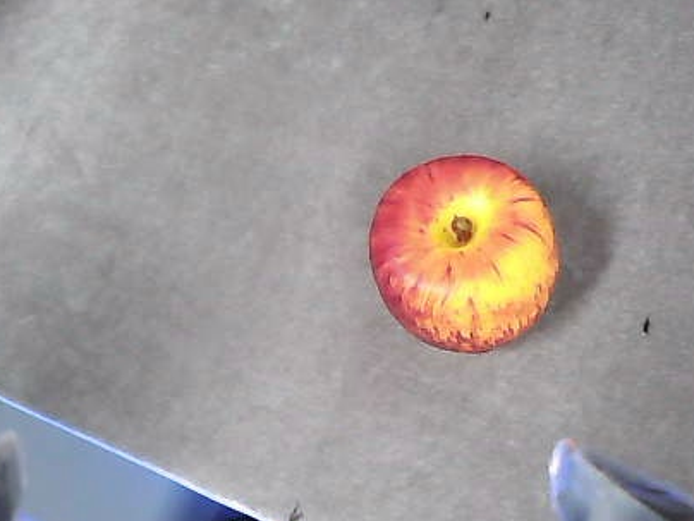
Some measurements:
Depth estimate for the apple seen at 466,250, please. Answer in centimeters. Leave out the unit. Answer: 27.9
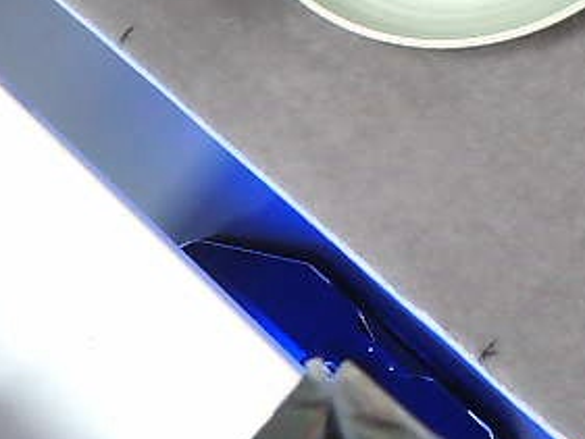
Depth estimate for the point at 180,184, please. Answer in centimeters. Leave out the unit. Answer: 127.9
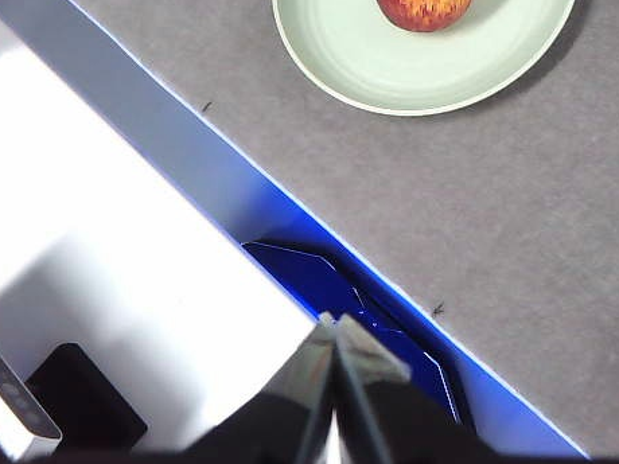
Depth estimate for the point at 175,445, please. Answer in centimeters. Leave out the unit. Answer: 41.3
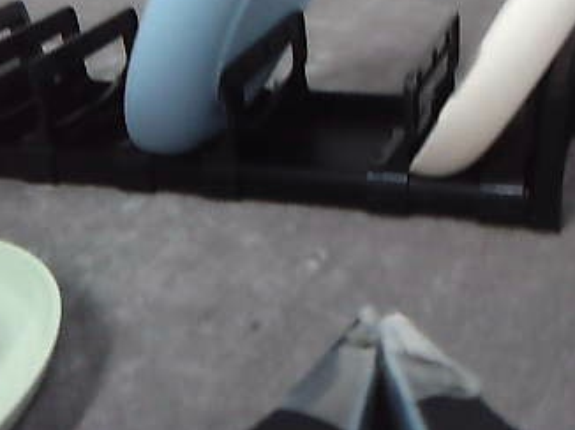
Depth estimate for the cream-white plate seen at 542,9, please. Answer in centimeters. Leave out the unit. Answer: 31.1
